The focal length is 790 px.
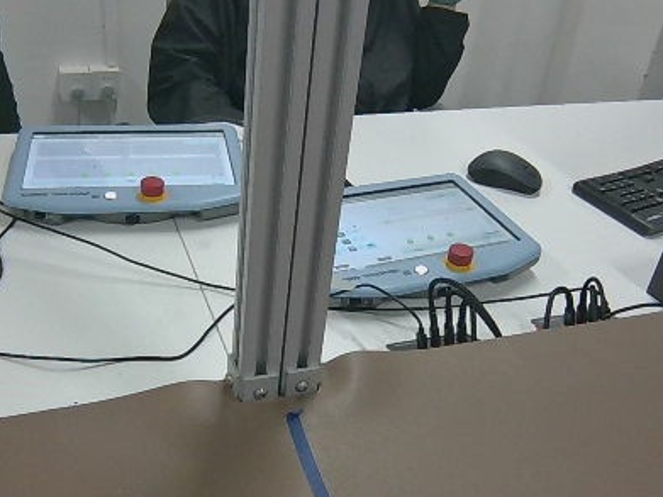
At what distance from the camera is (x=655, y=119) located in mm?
1450

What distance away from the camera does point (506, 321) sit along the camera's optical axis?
875 mm

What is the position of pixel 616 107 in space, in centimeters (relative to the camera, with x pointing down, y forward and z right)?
(-25.9, 147.9, 52.6)

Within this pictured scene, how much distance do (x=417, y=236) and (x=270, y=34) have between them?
550 millimetres

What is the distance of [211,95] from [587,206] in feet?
2.267

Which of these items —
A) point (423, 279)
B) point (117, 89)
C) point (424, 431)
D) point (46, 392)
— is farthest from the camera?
point (117, 89)

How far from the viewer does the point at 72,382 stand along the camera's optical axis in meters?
0.730

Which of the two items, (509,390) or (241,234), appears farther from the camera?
(509,390)

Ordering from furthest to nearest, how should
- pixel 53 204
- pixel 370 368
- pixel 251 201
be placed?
pixel 53 204 → pixel 370 368 → pixel 251 201

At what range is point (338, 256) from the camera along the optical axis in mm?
905

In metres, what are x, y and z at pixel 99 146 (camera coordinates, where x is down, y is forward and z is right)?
(-0.137, 1.068, -0.313)

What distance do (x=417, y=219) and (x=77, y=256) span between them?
413 mm

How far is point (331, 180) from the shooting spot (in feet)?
1.643

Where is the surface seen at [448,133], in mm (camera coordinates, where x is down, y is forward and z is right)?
(-187, 1301, 191)

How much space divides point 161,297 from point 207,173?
23.7 cm

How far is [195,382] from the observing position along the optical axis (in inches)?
23.00

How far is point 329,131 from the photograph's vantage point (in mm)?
480

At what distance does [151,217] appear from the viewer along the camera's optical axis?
3.176ft

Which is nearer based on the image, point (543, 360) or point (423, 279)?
point (543, 360)

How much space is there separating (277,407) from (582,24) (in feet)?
7.065

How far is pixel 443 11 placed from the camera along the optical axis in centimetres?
157.4

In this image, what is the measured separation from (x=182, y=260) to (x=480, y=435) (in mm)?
458

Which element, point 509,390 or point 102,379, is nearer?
point 509,390
